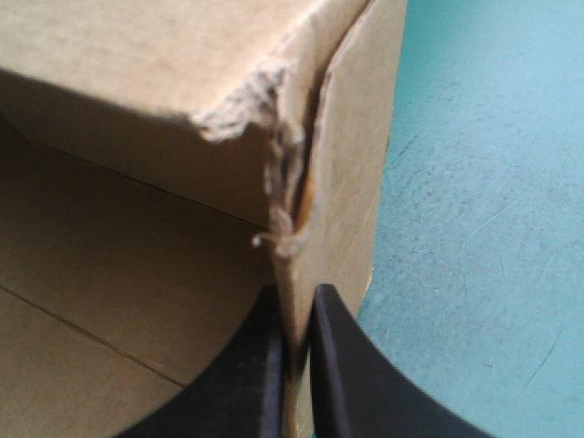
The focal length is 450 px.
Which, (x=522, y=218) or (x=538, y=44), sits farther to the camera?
(x=538, y=44)

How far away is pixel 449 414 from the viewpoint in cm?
6.6

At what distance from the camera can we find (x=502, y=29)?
0.437 m

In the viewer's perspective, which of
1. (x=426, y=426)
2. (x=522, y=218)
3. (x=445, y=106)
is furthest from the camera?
(x=445, y=106)

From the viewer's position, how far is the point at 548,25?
0.444 meters

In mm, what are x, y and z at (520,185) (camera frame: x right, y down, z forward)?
(165, -24, 332)

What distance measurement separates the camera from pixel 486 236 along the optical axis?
1.009 ft

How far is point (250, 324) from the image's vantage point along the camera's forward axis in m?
0.097

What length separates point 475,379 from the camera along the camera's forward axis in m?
0.257

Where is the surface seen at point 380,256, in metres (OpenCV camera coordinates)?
(0.057, 0.024, 0.297)

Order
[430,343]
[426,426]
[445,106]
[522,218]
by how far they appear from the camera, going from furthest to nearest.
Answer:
[445,106], [522,218], [430,343], [426,426]

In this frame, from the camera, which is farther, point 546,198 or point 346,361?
point 546,198

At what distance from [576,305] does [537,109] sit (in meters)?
0.175

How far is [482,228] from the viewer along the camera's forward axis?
0.311m

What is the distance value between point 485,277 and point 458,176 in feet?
0.267

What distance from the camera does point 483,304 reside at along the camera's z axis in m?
0.281

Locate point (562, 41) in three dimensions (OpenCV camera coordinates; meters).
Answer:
(0.256, -0.168, 0.429)

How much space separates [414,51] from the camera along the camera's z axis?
416mm

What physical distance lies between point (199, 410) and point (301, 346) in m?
0.042

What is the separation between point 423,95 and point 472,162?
0.256ft

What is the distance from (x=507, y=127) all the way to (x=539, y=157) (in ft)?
0.113

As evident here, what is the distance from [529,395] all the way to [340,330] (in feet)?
0.688

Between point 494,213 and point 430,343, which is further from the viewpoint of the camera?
point 494,213
